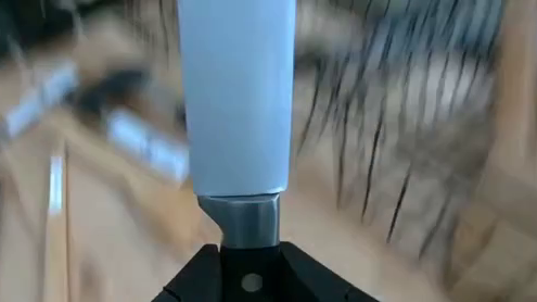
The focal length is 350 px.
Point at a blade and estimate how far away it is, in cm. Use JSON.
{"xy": [235, 33], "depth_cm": 8.1}
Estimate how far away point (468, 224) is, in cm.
26.6
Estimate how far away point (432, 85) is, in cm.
39.8
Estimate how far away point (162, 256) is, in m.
0.31
